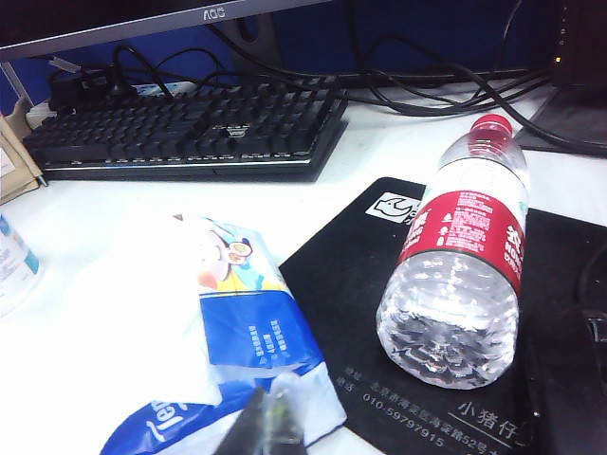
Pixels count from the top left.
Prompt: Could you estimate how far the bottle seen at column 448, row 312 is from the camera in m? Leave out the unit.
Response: 0.184

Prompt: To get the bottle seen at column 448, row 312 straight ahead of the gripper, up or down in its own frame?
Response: down

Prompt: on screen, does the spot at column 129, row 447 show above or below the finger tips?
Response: below

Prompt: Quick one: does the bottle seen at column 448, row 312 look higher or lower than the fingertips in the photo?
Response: higher

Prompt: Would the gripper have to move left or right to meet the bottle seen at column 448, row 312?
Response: right

